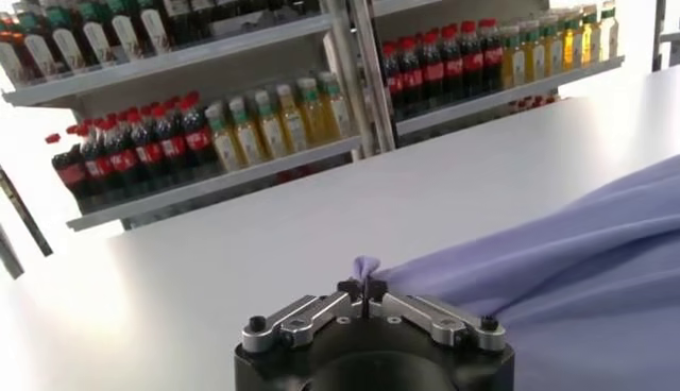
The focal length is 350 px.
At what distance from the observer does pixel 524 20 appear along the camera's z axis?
121.5 centimetres

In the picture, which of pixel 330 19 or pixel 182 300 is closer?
pixel 182 300

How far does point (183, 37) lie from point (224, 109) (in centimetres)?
21.8

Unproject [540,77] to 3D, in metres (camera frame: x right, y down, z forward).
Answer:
(0.677, -0.418, 1.175)

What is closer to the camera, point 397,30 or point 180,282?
point 180,282

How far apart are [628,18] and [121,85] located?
196.0 cm

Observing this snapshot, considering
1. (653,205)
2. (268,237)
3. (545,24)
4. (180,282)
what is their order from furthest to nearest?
(545,24), (268,237), (180,282), (653,205)

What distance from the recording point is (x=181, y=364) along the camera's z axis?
24.1 cm

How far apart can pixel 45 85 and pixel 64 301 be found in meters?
0.815

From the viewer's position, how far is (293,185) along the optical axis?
53.6 cm

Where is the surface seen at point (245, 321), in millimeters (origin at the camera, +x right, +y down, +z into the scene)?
(-72, 92, 268)

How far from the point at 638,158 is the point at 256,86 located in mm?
1241

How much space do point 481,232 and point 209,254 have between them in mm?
283

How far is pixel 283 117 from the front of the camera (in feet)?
3.448

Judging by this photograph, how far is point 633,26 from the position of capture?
138.5 centimetres

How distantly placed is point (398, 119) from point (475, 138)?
605 mm

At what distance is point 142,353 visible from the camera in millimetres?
261

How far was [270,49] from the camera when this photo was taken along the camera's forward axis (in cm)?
129.0

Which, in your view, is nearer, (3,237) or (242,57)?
(242,57)

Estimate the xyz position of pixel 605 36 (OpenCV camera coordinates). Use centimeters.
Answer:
(90.3, -55.9, 118.3)

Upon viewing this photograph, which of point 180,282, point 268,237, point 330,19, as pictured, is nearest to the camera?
point 180,282

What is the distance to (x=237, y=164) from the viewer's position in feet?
3.441

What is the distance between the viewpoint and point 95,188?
99.6 centimetres
